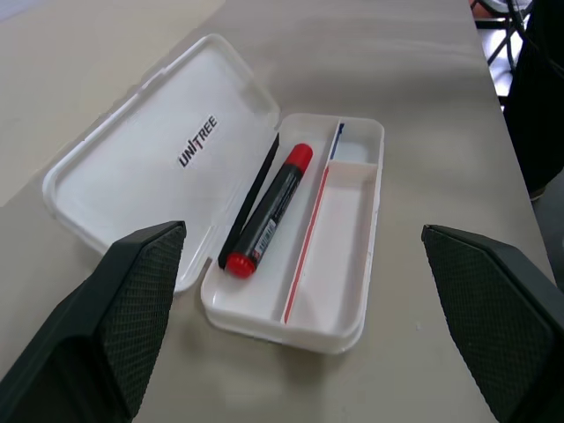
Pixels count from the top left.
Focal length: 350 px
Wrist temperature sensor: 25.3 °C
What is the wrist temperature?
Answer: The wrist temperature is 25.3 °C.
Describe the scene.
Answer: An open white plastic case lies on a greyish-beige table, with printed lettering inside its lid. Its compartments hold a thick marker with red ends and some thinner pen-like items. Two dark gripper fingers reach in from the lower corners, and there are cables in the background at the top right.
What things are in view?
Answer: Open white case, pens, table, gripper fingers, cables
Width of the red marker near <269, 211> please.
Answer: 1.7 centimeters
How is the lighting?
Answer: Dim and soft, with shadows
